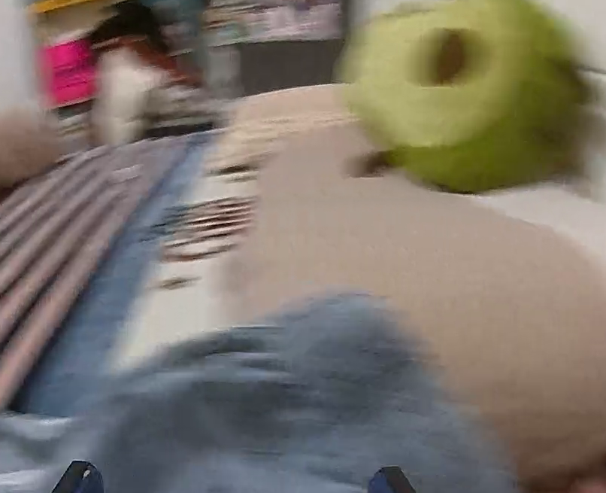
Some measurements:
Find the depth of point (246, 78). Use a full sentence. The z-distance from the camera to point (246, 78) is 1472 mm.
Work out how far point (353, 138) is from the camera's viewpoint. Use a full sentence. Point (353, 138) is at a depth of 670 mm.
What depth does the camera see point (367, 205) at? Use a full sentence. Point (367, 205) sits 493 mm from the camera.
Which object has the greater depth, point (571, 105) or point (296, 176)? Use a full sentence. Seen from the camera, of point (571, 105) and point (296, 176) the further one is point (296, 176).
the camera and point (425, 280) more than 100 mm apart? yes
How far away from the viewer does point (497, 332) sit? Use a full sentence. Relative to the camera, point (497, 332) sits at a depth of 247 mm.
